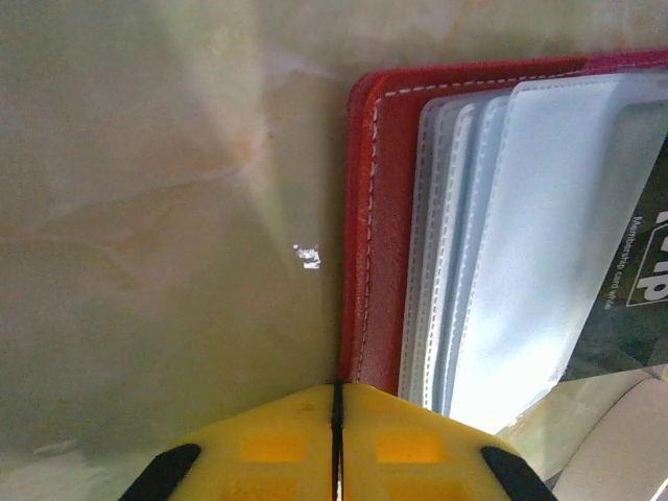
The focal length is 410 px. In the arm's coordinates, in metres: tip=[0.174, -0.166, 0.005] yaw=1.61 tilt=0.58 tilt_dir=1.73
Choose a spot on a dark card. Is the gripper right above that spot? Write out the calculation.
Dark card: at (637, 292)
Going straight down, the gripper lands at: (338, 378)
Offset right in the image ≈ 0.084 m
Offset up in the image ≈ 0.008 m
Image right, in the arm's axes = (cos(yaw), sin(yaw)) = (cos(1.61), sin(1.61)) = (-0.039, 0.999)
Image up, in the arm's axes = (-sin(yaw), cos(yaw)) = (-0.999, -0.039)
Move = offset right × image right + offset up × image up = 0.084 × (-0.039, 0.999) + 0.008 × (-0.999, -0.039) = (-0.011, 0.084) m
New position = tip + move = (0.174, -0.166) + (-0.011, 0.084) = (0.163, -0.082) m
Distance to move = √((-0.011)² + 0.084²) = 0.085 m
Lined up (within 0.02 m)? 0.085 ≥ 0.02, so no
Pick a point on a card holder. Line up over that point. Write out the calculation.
Card holder: at (368, 230)
Going straight down, the gripper lands at: (338, 378)
Offset right in the image ≈ 0.001 m
Offset up in the image ≈ 0.040 m
Image right, in the arm's axes = (cos(yaw), sin(yaw)) = (cos(1.61), sin(1.61)) = (-0.039, 0.999)
Image up, in the arm's axes = (-sin(yaw), cos(yaw)) = (-0.999, -0.039)
Move = offset right × image right + offset up × image up = 0.001 × (-0.039, 0.999) + 0.040 × (-0.999, -0.039) = (-0.040, -0.001) m
New position = tip + move = (0.174, -0.166) + (-0.040, -0.001) = (0.134, -0.167) m
Distance to move = √((-0.040)² + (-0.001)²) = 0.040 m
Already lined up (within 0.02 m)? 0.040 ≥ 0.02, so no
